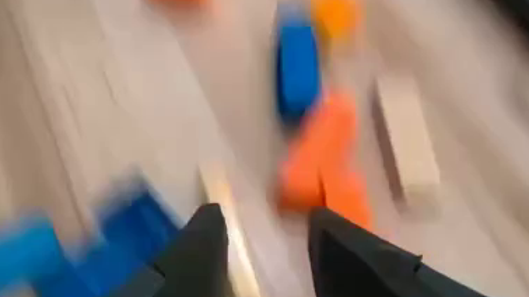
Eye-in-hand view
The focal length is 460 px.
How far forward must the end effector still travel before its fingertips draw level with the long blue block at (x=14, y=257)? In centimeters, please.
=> 10.2 centimeters.
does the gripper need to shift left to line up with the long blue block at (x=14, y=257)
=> Yep.
